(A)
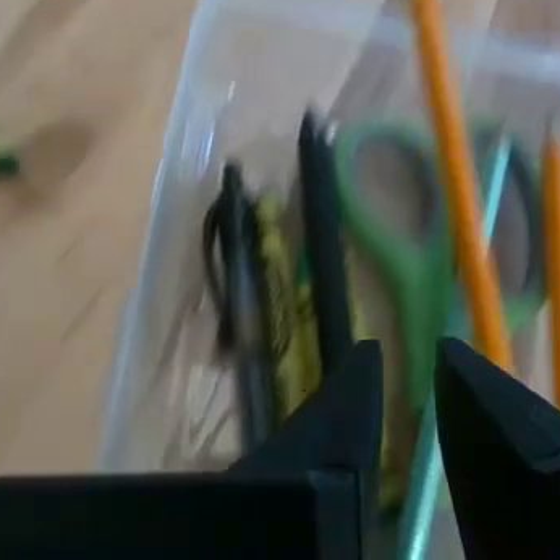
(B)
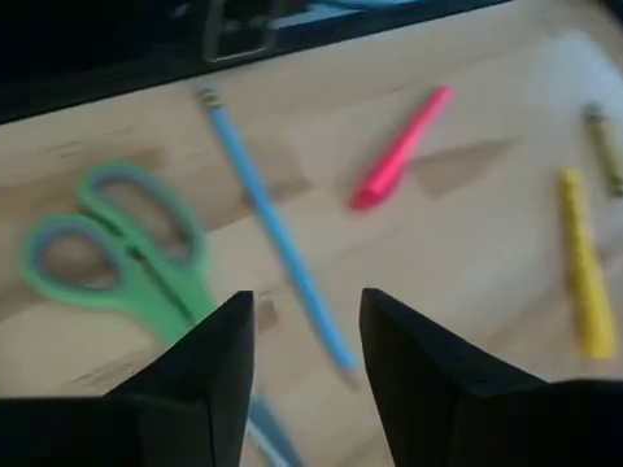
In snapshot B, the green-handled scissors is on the left.
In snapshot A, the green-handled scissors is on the right.
